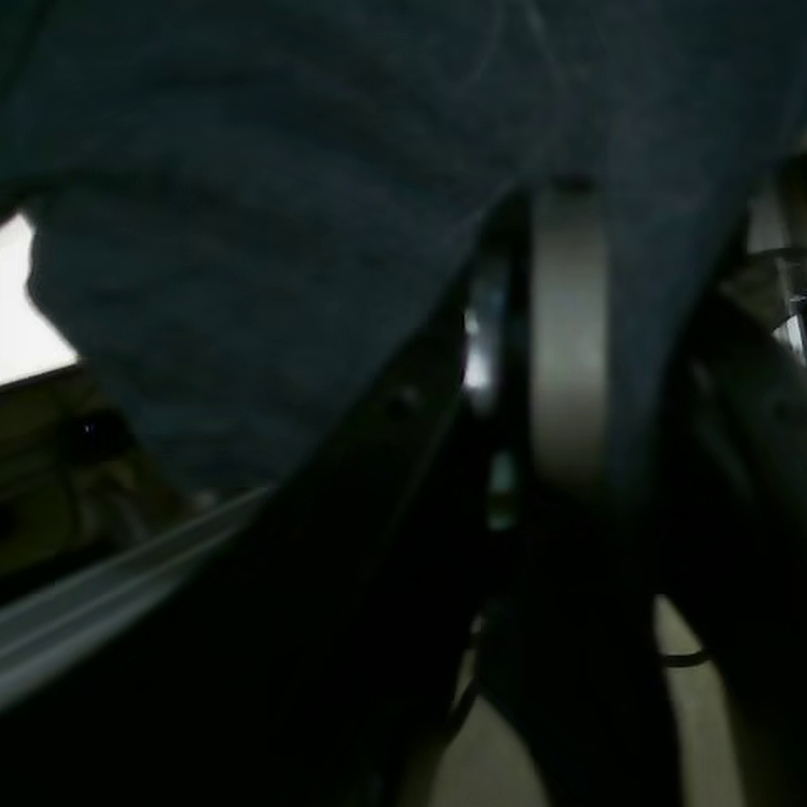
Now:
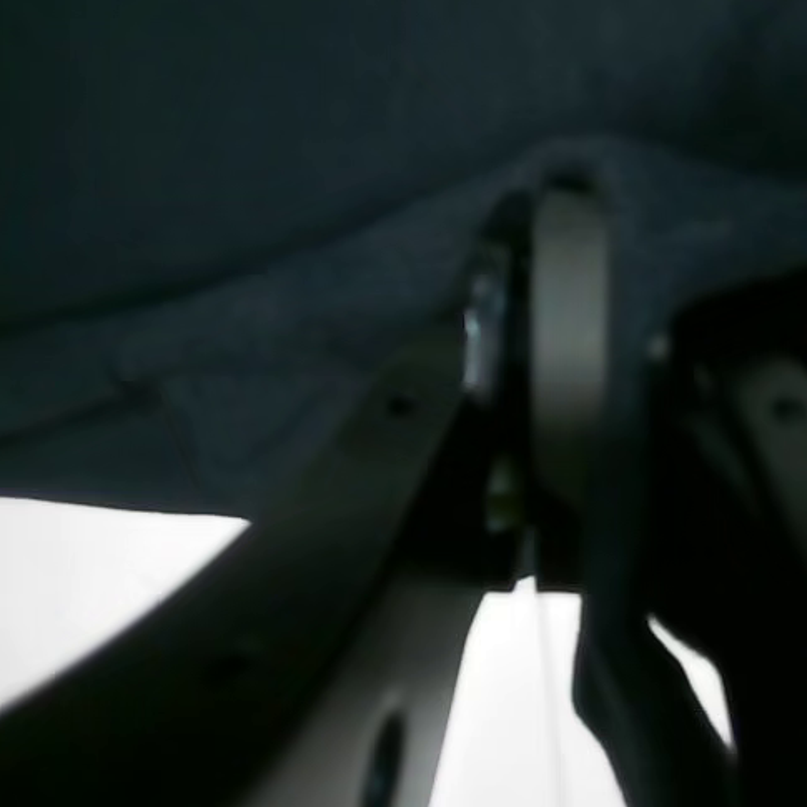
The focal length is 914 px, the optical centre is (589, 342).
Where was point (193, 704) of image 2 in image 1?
on the gripper
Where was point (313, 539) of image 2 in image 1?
on the gripper
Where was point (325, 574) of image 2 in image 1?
on the gripper
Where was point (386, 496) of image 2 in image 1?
on the gripper
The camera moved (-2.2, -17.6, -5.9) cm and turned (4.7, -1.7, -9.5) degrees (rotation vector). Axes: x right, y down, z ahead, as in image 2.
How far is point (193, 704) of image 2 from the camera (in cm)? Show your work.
Match in image 1: it moves with the camera, so can't triangulate
Depth by eye ≈ 5.5 cm
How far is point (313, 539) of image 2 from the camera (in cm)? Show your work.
Match in image 1: it moves with the camera, so can't triangulate
Depth by eye ≈ 7.0 cm
